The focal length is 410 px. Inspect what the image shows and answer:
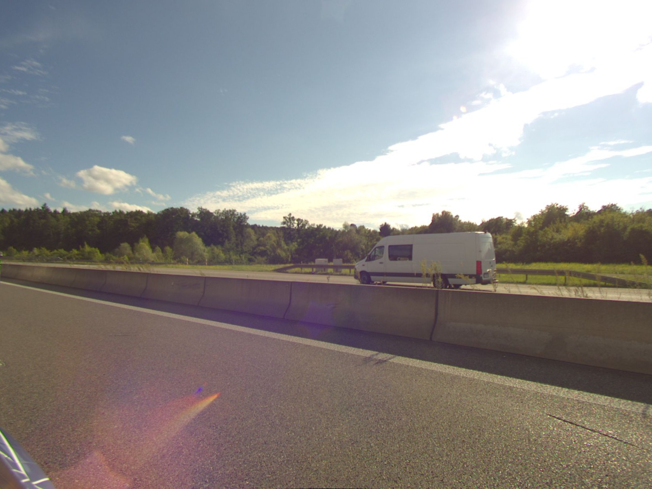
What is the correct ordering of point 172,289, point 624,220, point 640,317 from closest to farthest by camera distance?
1. point 640,317
2. point 172,289
3. point 624,220

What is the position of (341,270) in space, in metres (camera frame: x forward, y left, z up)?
(32.78, -1.27, -2.05)

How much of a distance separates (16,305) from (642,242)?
47166 mm

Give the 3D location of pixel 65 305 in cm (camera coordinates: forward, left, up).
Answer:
(1194, 759, -172)

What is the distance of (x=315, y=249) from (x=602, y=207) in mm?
47254

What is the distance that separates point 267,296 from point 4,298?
10884 millimetres

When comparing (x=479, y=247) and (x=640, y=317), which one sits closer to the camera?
(x=640, y=317)

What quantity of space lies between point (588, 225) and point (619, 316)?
48.5 meters

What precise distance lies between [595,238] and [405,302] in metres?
47.3

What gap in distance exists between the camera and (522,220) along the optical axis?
59.5 metres

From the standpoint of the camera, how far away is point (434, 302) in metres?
6.62

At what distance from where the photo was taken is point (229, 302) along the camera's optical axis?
10.3 metres

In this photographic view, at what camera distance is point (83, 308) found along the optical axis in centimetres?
1103

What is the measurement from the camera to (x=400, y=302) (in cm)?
705

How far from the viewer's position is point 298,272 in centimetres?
3363

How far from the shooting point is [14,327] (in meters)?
8.26

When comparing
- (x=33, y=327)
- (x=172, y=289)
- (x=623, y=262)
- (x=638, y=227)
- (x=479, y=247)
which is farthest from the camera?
(x=638, y=227)

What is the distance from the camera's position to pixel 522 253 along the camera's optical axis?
53.2 ft

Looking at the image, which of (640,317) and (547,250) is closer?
(640,317)

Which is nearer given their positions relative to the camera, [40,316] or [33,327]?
[33,327]

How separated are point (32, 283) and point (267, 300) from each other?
18.7 metres

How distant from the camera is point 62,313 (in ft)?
33.0

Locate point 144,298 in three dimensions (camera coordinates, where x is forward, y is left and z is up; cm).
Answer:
(1307, 580, -167)
